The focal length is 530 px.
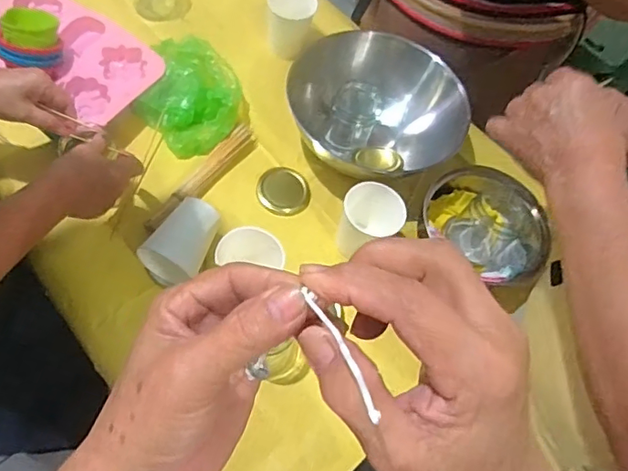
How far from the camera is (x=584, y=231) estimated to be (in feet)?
1.362

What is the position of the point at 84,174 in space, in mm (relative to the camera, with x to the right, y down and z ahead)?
(-232, -61, 514)

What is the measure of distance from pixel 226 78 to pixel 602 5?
46.1 centimetres

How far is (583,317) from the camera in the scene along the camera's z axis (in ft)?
1.319

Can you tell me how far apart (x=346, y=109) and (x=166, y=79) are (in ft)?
0.812

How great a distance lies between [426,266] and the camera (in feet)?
0.716

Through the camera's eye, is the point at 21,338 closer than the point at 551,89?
No

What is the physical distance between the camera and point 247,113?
0.754 meters

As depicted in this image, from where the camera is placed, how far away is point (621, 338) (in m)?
0.382

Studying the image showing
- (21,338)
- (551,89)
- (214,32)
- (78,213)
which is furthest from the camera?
(214,32)

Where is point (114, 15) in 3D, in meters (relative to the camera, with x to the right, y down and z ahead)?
(-0.302, -0.333, 0.774)

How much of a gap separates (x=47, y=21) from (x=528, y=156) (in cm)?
57.0

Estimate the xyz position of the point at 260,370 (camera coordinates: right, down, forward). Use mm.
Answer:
(-28, 68, 268)

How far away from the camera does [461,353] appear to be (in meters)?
0.202

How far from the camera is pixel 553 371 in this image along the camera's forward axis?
526mm

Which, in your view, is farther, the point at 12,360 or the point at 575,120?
the point at 12,360

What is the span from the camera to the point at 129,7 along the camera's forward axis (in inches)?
30.85

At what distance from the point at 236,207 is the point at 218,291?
17.82 inches

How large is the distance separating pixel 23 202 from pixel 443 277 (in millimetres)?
398

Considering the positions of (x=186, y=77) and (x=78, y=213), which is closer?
(x=78, y=213)

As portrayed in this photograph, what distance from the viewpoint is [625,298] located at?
1.270 ft

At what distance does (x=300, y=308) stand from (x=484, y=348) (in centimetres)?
7.0

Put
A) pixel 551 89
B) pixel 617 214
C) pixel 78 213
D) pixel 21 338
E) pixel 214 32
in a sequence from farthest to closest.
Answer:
pixel 214 32
pixel 21 338
pixel 78 213
pixel 551 89
pixel 617 214
